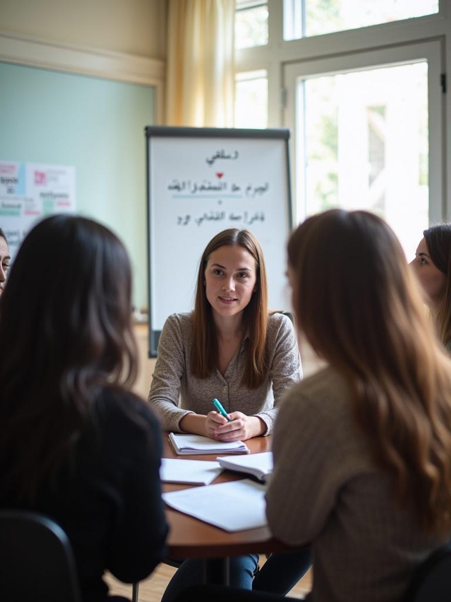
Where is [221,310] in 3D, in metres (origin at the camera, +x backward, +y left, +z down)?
(-2.28, 0.01, 0.03)

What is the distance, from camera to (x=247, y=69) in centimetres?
398

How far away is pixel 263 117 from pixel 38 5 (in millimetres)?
1366

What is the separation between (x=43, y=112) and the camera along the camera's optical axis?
3744 mm

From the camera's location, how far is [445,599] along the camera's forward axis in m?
1.11

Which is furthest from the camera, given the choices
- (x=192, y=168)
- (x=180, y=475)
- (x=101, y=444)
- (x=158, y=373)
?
(x=192, y=168)

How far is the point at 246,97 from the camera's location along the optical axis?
13.4ft

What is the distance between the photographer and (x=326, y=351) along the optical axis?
3.83 feet

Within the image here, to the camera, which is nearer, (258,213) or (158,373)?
(158,373)

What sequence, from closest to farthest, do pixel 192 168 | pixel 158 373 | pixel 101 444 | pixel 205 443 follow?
pixel 101 444
pixel 205 443
pixel 158 373
pixel 192 168

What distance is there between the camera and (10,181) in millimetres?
3611

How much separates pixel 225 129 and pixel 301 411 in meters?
2.67

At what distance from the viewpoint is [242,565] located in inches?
71.2

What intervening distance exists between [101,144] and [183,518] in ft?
9.82

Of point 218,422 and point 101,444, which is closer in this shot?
point 101,444

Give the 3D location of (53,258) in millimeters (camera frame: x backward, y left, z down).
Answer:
(-1129, 281, -70)

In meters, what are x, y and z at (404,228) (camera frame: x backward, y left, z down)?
(-3.60, -0.93, -0.38)

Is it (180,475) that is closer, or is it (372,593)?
(372,593)

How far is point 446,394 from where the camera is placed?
3.89 feet

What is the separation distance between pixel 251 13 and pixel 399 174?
1328mm

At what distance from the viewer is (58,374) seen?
111 centimetres

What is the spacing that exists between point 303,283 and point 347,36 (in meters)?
2.82

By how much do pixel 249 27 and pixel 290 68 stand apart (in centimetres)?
41
